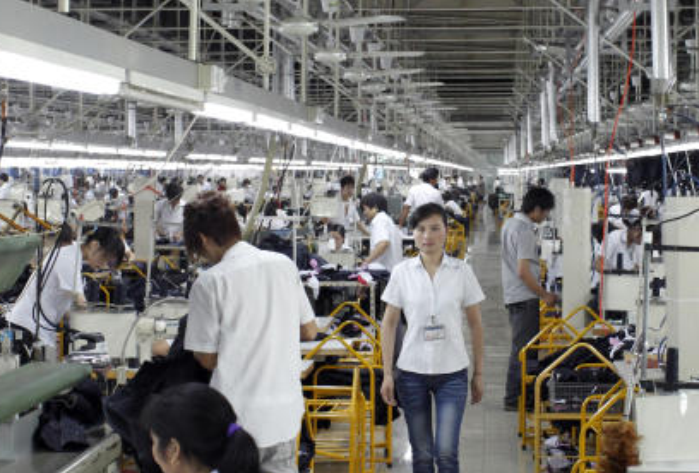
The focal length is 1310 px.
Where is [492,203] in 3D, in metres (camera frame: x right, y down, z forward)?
(5.08, -1.19, 46.15)

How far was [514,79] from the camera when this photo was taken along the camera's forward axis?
91.8 ft

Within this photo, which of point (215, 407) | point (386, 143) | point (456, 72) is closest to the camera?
point (215, 407)

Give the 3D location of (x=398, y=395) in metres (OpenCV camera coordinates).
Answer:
(0.25, 0.79, 6.55)

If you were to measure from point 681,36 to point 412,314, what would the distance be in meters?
9.12

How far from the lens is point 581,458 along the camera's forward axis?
5.81m

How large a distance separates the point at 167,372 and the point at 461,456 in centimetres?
414

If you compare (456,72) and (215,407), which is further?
(456,72)

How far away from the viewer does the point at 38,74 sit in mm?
4445

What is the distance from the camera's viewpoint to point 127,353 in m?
7.76

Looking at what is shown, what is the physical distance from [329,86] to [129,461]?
13.4 meters

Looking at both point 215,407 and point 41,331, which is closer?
point 215,407

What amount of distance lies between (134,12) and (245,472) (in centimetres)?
1355

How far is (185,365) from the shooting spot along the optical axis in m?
5.09

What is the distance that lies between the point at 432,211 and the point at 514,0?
11.7 meters

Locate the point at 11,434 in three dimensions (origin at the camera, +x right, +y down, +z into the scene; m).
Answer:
(-1.40, 0.82, 5.62)

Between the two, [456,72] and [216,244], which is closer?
[216,244]

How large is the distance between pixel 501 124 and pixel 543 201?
1468 inches

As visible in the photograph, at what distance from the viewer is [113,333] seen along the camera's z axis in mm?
7868

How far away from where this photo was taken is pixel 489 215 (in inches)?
2042

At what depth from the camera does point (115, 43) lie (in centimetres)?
503

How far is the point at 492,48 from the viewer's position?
23243mm

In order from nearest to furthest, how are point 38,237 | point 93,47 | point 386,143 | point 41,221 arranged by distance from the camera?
point 93,47, point 38,237, point 41,221, point 386,143
